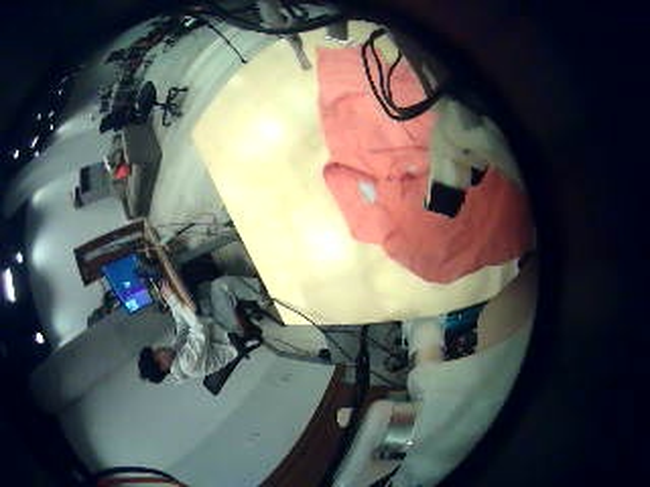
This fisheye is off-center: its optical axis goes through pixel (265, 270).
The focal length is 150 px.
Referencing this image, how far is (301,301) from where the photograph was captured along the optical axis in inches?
17.24

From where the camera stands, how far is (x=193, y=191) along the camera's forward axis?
175.6 centimetres

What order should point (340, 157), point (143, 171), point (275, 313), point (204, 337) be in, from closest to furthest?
point (340, 157)
point (204, 337)
point (275, 313)
point (143, 171)

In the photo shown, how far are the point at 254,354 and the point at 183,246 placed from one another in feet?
6.975

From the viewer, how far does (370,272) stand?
286 mm

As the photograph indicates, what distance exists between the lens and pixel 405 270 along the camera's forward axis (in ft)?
0.776

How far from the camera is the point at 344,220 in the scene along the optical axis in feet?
0.906

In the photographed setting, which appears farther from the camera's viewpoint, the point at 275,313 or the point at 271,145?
the point at 275,313

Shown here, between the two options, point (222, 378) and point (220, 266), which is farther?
point (220, 266)

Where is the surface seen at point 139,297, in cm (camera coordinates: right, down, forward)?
(-150.1, 32.6, 146.6)

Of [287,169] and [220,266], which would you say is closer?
[287,169]

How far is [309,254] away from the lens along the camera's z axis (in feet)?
1.172

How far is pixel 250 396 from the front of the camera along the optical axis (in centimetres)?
145.0

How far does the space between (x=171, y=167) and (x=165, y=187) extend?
48.9 cm

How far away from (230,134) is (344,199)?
354 millimetres

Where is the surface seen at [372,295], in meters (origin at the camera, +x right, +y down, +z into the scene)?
(0.245, 0.058, 0.301)

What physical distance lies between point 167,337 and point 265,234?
240.1 cm

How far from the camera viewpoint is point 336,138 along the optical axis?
15.9 centimetres

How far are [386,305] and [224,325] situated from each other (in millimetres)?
1085

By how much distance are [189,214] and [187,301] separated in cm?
160.4

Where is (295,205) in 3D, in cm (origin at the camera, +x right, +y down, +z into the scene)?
(6.8, -14.5, 32.4)

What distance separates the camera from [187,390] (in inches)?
59.81

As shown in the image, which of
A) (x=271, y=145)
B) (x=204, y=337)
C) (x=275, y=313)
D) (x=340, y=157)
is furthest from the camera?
(x=275, y=313)
